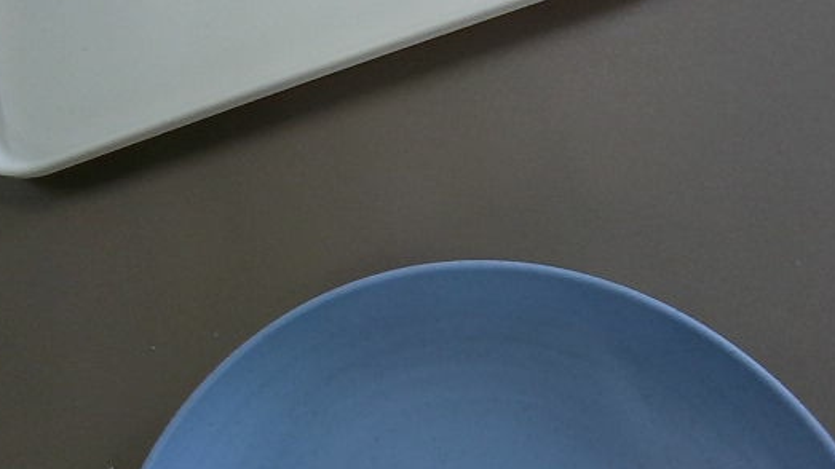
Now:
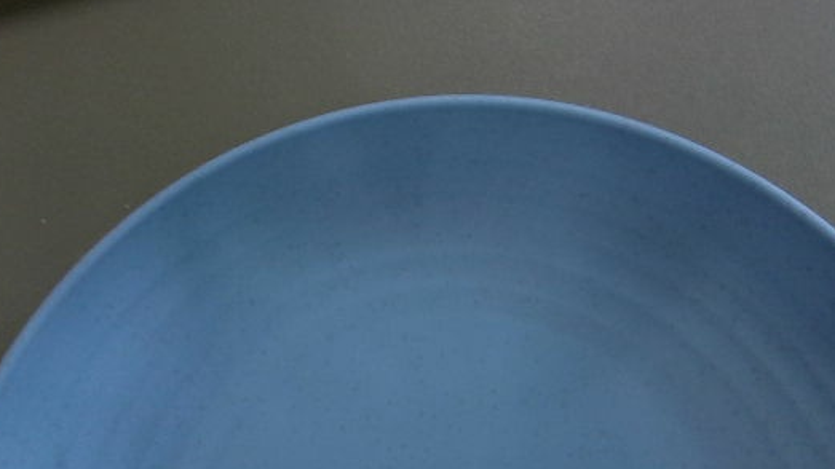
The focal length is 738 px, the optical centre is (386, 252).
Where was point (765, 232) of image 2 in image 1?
[708, 360]
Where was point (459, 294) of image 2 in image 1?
[475, 404]
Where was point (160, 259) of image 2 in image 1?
[247, 392]
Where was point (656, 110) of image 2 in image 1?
[632, 243]
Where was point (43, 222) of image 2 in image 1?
[155, 347]
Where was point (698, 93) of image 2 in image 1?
[666, 227]
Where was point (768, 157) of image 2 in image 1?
[725, 280]
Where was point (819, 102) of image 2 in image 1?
[768, 232]
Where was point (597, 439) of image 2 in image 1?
out of view
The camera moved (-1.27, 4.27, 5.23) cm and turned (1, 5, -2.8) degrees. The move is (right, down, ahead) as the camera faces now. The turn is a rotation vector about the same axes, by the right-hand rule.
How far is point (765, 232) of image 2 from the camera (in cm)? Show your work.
Same point in image 1: (708, 360)
Lens distortion: small
Corrected for the turn = (708, 360) rotated by (-1, -5, 2.8) degrees = (629, 383)
Parallax in y = 383 - 232 = 151 px
Pixels from centre = 383 - 252 = 131 px
Depth = (focal length * move down - pixels from centre * move ahead) / parallax = (738 * 4.27 - 131 * 5.23) / 151 = (3151.26 - 685.13) / 151 = 2466.13 / 151 = 16.3 cm
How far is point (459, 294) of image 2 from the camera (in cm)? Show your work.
Same point in image 1: (475, 404)
Lens distortion: small
Corrected for the turn = (475, 404) rotated by (-1, -5, 2.8) degrees = (403, 419)
Parallax in y = 419 - 294 = 125 px
Pixels from centre = 419 - 252 = 167 px
Depth = (focal length * move down - pixels from centre * move ahead) / parallax = (738 * 4.27 - 167 * 5.23) / 125 = (3151.26 - 873.41) / 125 = 2277.85 / 125 = 18.2 cm
